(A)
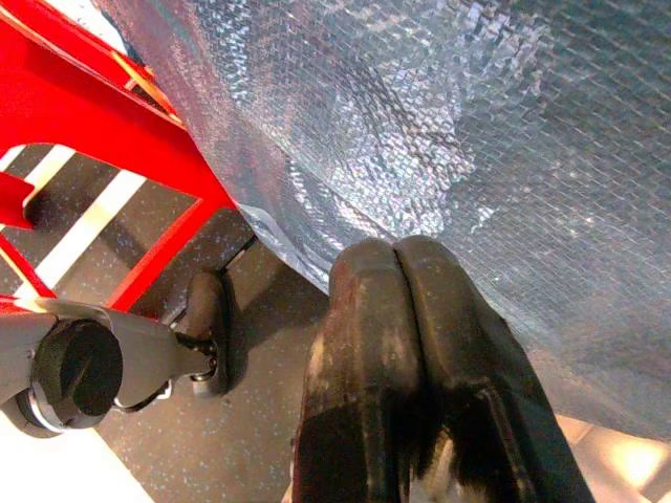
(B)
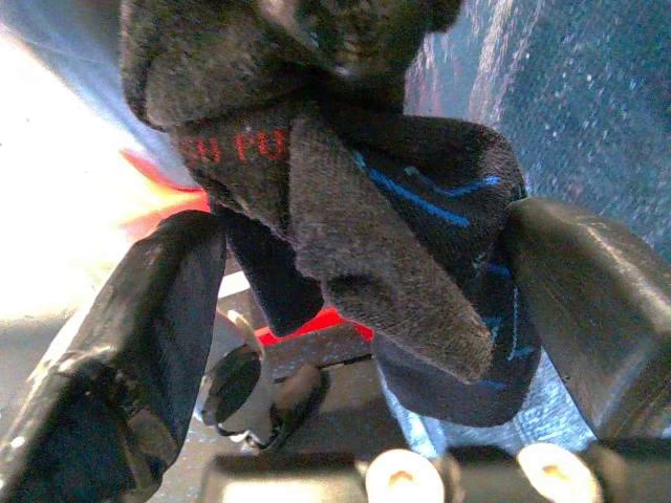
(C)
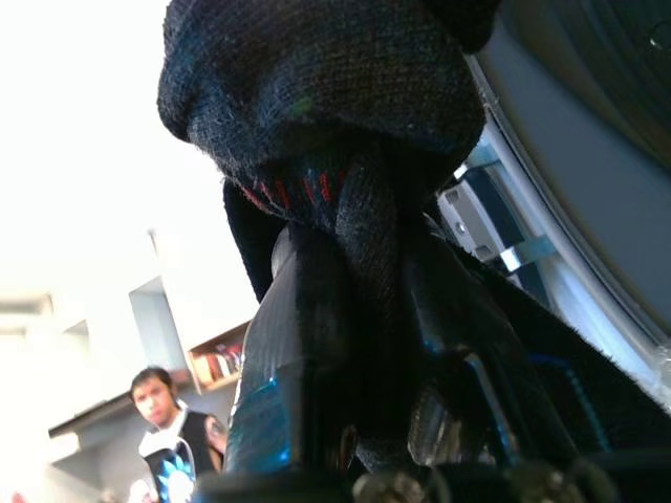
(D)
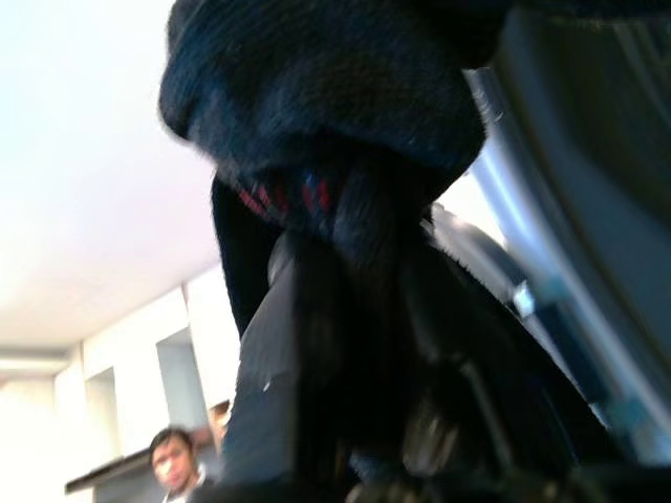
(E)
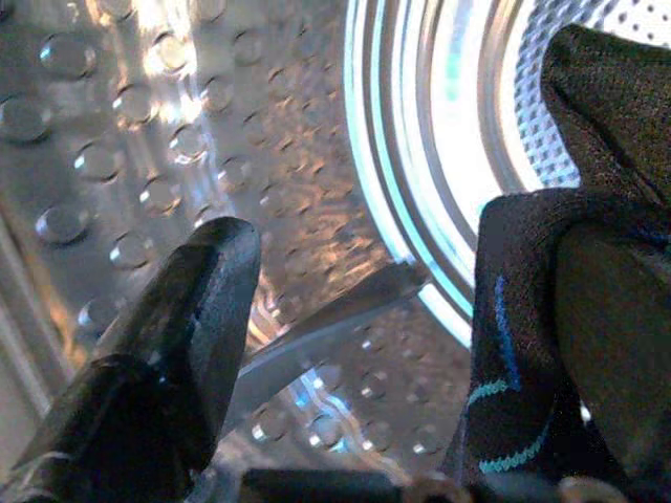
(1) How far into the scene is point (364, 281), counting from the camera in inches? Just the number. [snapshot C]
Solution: 2.5
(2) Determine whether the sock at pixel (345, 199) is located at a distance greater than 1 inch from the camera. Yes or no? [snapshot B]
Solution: Yes
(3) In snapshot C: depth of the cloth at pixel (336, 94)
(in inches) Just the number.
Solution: 2.2
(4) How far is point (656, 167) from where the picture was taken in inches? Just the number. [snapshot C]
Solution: 10.8
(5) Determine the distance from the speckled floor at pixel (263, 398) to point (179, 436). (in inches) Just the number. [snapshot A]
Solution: 6.4
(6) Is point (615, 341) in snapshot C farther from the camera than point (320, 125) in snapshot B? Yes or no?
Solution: Yes
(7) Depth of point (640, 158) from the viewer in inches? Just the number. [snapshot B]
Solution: 5.7
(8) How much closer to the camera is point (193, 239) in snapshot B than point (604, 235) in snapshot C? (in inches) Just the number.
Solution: 7.4
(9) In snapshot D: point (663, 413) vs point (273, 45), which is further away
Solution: point (663, 413)
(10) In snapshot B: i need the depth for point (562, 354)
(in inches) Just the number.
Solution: 3.1
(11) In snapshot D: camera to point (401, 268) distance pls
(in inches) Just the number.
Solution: 2.6
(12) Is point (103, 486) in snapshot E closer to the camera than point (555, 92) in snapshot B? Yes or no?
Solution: Yes
